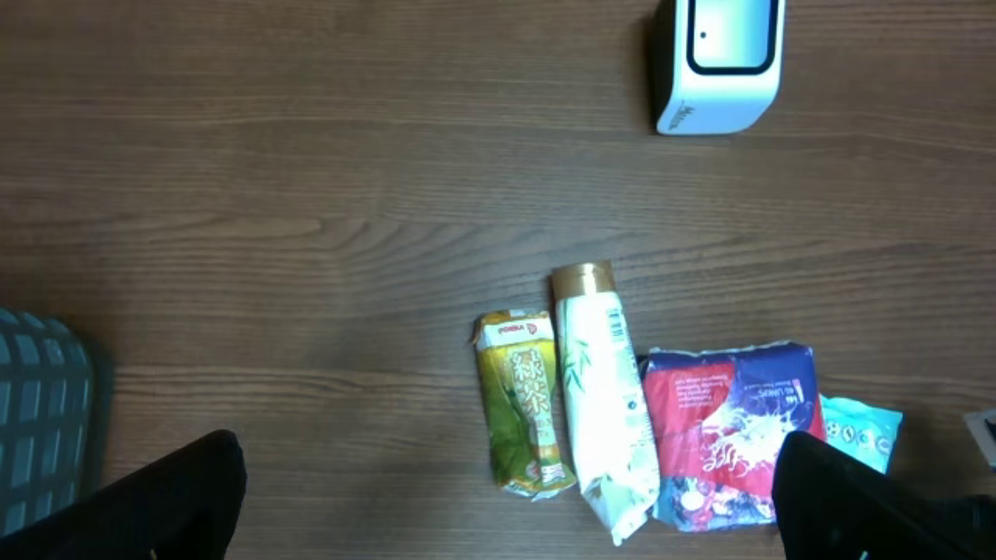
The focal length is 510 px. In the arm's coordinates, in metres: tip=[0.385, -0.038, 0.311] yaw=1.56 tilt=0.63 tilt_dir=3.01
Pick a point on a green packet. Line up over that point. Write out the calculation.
Green packet: pixel (514, 339)
Where the gripper would land: (461, 389)
Gap right in the image ≈ 0.037 m
Gap up in the image ≈ 0.038 m
Image right, in the arm's axes = (cos(yaw), sin(yaw)) = (cos(1.56), sin(1.56)) = (0.011, 1.000)
Image up, in the arm's axes = (-sin(yaw), cos(yaw)) = (-1.000, 0.011)
Move = gap right · image right + gap up · image up = 0.037 · (0.011, 1.000) + 0.038 · (-1.000, 0.011) = (-0.038, 0.037) m
New position = tip + move = (0.385, -0.038) + (-0.038, 0.037) = (0.347, -0.001) m
Length of the move = √((-0.038)² + 0.037²) = 0.053 m
Lined up before the move (within 0.02 m)? 0.053 ≥ 0.02, so no
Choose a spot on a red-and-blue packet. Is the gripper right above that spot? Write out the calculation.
Red-and-blue packet: pixel (732, 397)
Where the gripper would land: (461, 389)
Gap right in the image ≈ 0.192 m
Gap up in the image ≈ -0.001 m
Image right, in the arm's axes = (cos(yaw), sin(yaw)) = (cos(1.56), sin(1.56)) = (0.011, 1.000)
Image up, in the arm's axes = (-sin(yaw), cos(yaw)) = (-1.000, 0.011)
Move = gap right · image right + gap up · image up = 0.192 · (0.011, 1.000) + (-0.001) · (-1.000, 0.011) = (0.003, 0.192) m
New position = tip + move = (0.385, -0.038) + (0.003, 0.192) = (0.388, 0.154) m
Length of the move = √(0.003² + 0.192²) = 0.192 m
Lined up (within 0.02 m)? 0.192 ≥ 0.02, so no
